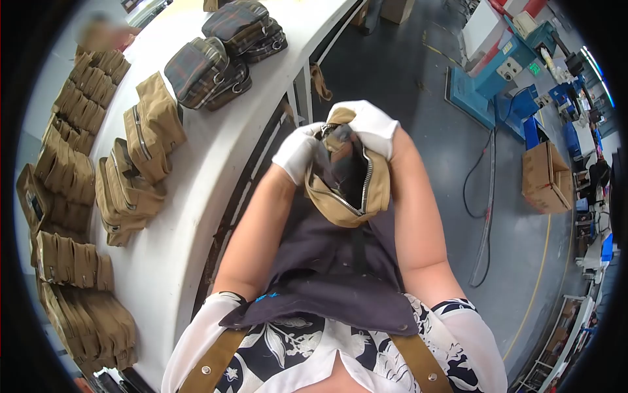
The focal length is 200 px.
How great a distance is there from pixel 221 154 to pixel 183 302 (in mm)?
337

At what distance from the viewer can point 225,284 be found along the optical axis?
0.276 m

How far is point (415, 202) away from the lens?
267 millimetres

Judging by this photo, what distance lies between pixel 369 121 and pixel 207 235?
379 millimetres

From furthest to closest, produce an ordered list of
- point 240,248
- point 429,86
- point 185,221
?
point 429,86 → point 185,221 → point 240,248

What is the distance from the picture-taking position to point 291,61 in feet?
1.302

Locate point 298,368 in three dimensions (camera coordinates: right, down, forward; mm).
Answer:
(-21, 171, 147)

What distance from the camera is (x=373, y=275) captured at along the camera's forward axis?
0.447 metres

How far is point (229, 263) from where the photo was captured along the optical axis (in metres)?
0.293

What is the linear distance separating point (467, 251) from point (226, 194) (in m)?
1.566

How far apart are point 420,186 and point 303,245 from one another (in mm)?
330

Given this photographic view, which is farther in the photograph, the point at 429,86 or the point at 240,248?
the point at 429,86

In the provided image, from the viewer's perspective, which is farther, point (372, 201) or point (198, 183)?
point (198, 183)

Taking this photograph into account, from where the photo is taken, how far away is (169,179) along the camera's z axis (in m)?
0.350

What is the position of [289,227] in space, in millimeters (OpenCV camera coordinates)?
(-88, 85, 572)

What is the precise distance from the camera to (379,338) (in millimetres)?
183

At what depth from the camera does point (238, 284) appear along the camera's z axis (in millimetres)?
282

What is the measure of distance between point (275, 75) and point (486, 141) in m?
1.934

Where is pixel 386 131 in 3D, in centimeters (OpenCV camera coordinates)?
(8.8, -8.7, 24.4)

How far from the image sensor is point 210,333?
0.561ft

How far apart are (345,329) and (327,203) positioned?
0.586ft

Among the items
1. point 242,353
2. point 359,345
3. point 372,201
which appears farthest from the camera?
point 372,201
